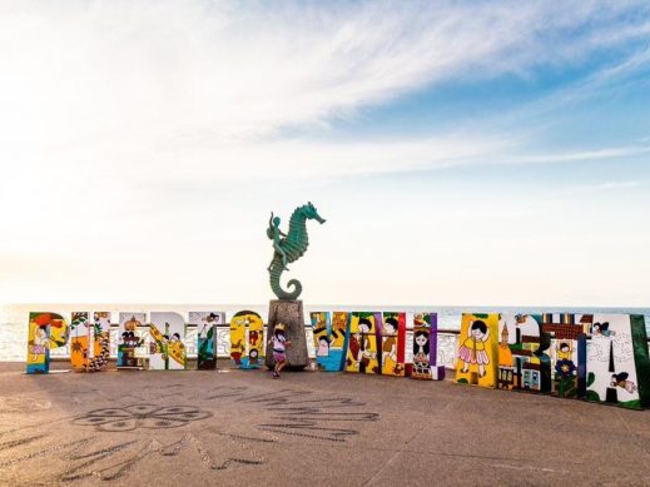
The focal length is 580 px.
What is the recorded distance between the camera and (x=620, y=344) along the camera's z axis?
11.9 metres

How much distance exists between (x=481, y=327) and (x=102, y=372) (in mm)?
10465

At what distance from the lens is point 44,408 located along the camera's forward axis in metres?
10.8

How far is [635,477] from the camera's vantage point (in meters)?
6.77

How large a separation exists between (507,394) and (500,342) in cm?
157

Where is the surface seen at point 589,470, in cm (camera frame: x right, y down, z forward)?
(316, 271, 705)

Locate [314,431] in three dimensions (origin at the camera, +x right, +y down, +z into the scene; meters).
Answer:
(-0.16, 2.89, 9.00)

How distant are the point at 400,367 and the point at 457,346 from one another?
170 centimetres

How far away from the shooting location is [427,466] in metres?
7.09

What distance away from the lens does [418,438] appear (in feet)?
27.8

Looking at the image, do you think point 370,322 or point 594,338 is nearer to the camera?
point 594,338

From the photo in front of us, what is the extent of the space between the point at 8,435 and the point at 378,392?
7.30 metres

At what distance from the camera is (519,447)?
8.03 meters

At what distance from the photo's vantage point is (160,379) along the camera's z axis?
1478 cm

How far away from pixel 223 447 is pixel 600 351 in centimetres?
824

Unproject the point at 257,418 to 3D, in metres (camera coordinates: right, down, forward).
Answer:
(-1.15, 2.97, 9.88)

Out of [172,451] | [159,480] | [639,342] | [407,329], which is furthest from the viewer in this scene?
[407,329]

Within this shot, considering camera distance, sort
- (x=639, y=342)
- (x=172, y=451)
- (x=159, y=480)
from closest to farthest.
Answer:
(x=159, y=480)
(x=172, y=451)
(x=639, y=342)

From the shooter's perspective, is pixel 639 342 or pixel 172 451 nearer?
pixel 172 451

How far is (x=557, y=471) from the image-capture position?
6.96 m

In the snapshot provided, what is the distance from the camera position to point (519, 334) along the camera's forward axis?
45.0 ft

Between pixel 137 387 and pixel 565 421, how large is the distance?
29.9ft

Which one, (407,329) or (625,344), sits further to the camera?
(407,329)
